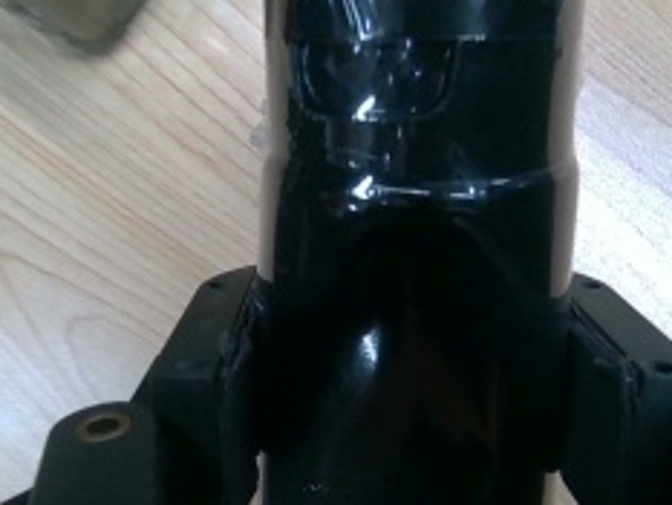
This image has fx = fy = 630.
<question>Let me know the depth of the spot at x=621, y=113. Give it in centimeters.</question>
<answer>around 15.4 centimeters</answer>
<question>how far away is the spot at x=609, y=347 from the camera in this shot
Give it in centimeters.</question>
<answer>around 7.5 centimeters</answer>
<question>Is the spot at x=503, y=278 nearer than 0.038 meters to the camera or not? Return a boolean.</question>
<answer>false</answer>
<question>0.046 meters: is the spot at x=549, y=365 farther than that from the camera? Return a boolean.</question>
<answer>true</answer>
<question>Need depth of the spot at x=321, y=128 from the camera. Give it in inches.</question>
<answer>around 2.6 inches</answer>
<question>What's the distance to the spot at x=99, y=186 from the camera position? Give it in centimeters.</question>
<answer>around 17.0 centimeters</answer>
